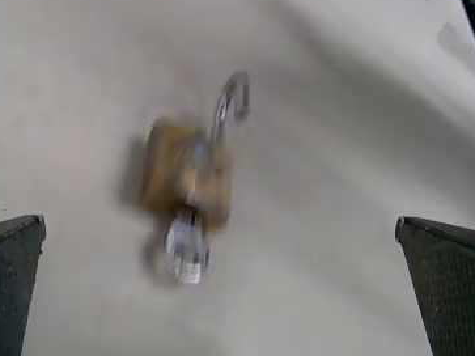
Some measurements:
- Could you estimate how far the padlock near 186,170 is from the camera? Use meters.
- Roughly 0.120 meters
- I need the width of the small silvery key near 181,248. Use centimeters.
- Roughly 1.0 centimeters
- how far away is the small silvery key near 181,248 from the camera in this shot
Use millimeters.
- Roughly 115 millimeters
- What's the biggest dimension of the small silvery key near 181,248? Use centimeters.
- Roughly 1.7 centimeters
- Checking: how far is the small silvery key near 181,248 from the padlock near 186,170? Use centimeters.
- Roughly 1.8 centimeters
